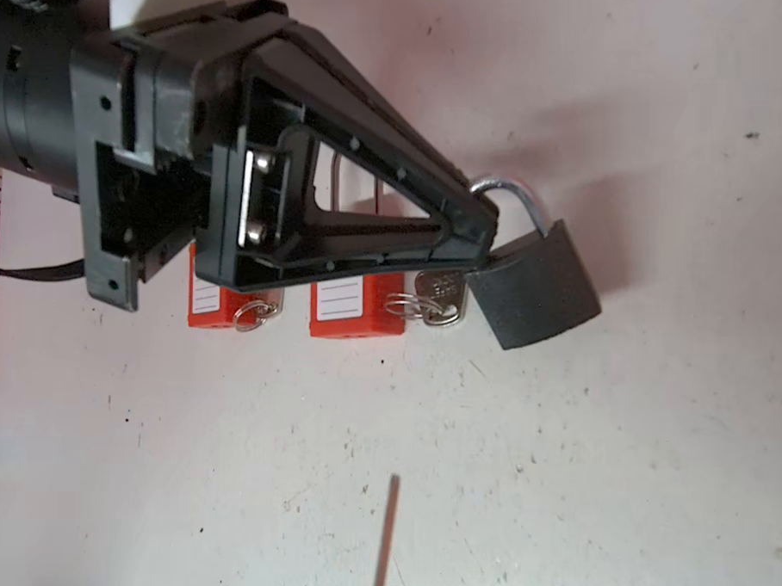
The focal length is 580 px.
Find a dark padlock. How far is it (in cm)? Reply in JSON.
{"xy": [535, 291], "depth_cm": 17.0}
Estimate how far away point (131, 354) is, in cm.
42.0
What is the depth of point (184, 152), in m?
0.133
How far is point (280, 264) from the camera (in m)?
0.178
